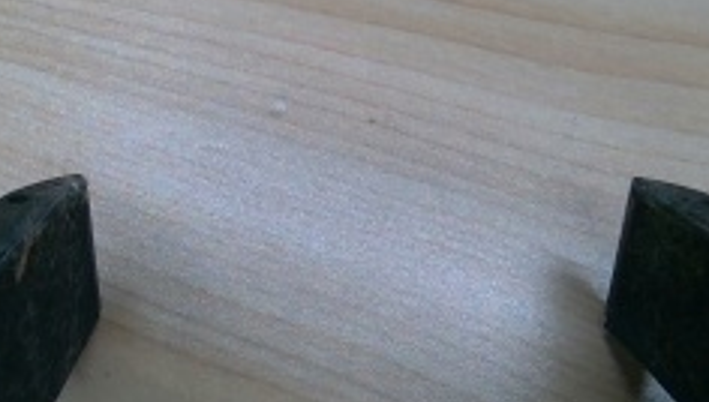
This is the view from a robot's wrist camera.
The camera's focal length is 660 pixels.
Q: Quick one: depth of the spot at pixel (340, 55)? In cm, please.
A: Approx. 12.4 centimetres.
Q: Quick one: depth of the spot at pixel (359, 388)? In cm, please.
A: Approx. 9.7 centimetres.
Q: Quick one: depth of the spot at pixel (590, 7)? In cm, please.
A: Approx. 13.4 centimetres.
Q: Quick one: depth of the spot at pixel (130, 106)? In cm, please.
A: Approx. 11.5 centimetres.
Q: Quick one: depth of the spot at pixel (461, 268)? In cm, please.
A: Approx. 10.7 centimetres.
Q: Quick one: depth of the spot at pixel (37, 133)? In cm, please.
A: Approx. 11.1 centimetres.
